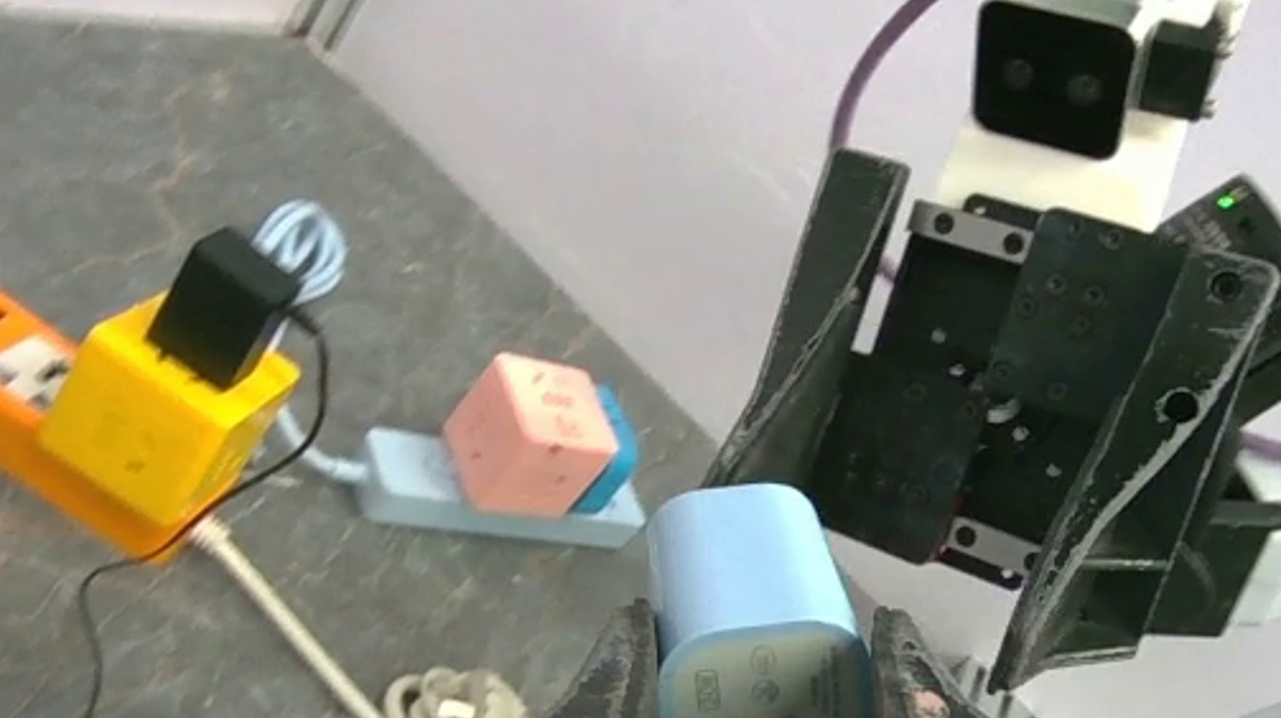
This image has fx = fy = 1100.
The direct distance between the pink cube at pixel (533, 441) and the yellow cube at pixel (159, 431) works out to 17.1 cm.
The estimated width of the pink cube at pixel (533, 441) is 7.7 cm.
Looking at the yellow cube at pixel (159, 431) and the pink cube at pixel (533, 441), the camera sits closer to the yellow cube.
